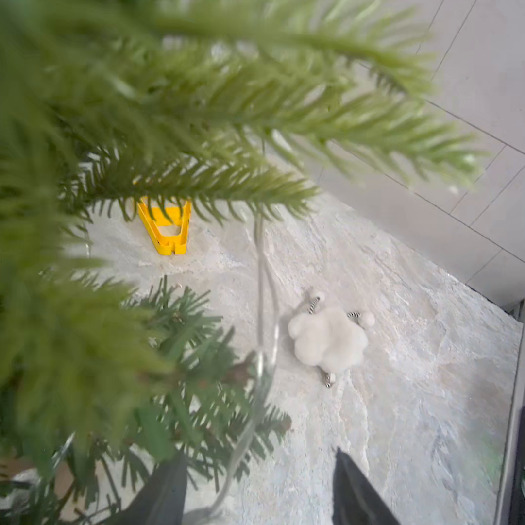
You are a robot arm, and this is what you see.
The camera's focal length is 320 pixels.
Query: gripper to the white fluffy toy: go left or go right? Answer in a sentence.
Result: The answer is right.
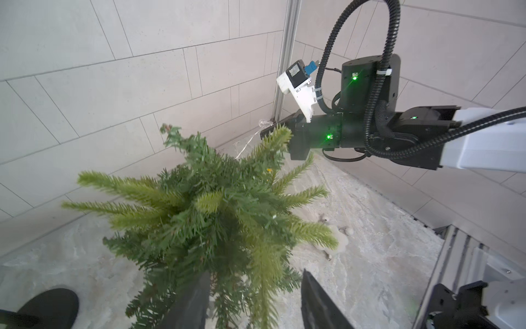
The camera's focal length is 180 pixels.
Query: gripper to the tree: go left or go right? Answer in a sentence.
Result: The answer is left.
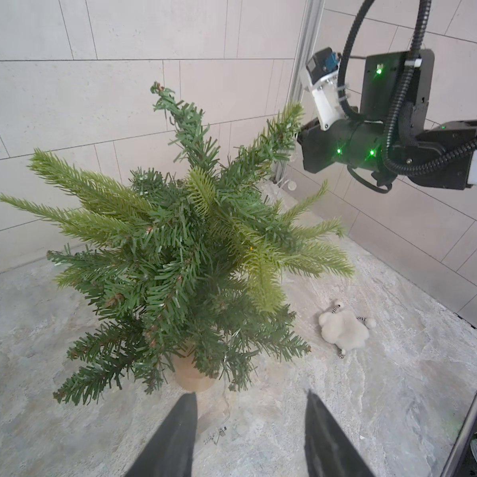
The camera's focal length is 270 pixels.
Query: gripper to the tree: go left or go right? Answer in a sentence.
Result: The answer is left.
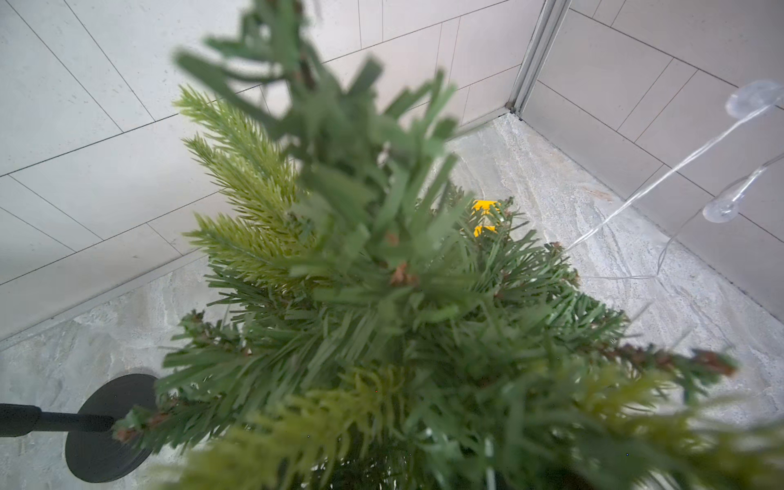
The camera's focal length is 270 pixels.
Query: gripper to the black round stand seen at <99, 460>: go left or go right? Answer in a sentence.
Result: The answer is left.
